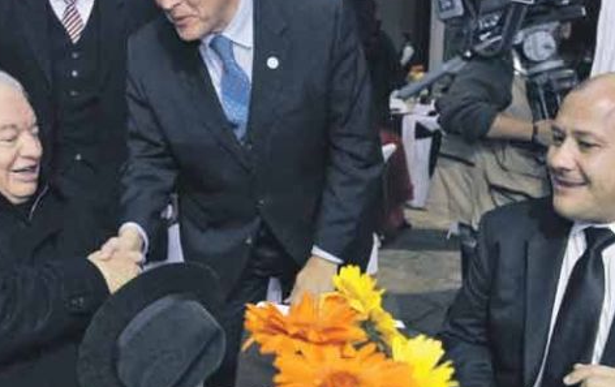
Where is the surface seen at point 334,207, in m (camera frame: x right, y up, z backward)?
(0.07, -0.04, -2.09)

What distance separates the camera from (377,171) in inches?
84.1

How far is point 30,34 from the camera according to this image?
2350 mm

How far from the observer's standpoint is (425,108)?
19.4 feet

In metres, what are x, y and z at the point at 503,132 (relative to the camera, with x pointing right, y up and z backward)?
(0.62, 0.19, -2.48)

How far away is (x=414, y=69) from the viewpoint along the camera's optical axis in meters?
4.37

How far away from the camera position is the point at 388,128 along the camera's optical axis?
4851 mm

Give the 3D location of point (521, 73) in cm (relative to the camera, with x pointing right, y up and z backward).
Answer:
(67, 37, -243)

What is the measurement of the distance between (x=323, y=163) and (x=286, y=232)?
21 cm

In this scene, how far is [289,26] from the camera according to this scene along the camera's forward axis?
206 cm

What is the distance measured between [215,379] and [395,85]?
8.86 ft

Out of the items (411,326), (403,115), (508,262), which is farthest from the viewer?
(403,115)

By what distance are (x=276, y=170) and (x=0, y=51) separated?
0.95 meters

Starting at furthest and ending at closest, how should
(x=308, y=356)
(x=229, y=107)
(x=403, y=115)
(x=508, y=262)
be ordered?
(x=403, y=115) > (x=229, y=107) > (x=508, y=262) > (x=308, y=356)

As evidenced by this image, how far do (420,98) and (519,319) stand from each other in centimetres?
438

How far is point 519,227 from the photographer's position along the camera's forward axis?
5.64ft

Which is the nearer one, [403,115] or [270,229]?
[270,229]

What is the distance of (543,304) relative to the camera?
170cm

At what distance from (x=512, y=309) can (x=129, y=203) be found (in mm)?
1015

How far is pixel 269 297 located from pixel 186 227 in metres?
0.30

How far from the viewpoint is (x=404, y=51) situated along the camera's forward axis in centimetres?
462

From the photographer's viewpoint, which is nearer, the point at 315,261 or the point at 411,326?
the point at 315,261

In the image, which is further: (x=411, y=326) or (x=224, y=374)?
(x=411, y=326)
